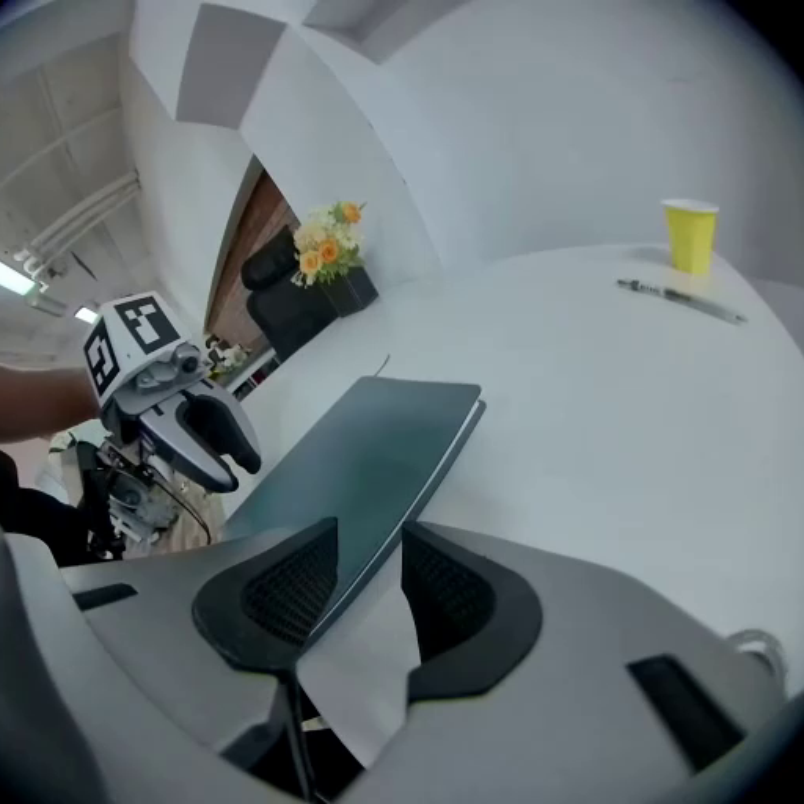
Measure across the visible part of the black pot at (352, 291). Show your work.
True span ~ 11.8 cm
Opposite edges: (330, 302), (371, 281)
Apparent span = sqrt((371 - 330)**2 + (302 - 281)**2) = 46 px
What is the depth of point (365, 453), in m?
0.174
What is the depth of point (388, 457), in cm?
15.8
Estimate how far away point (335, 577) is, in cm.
10.0
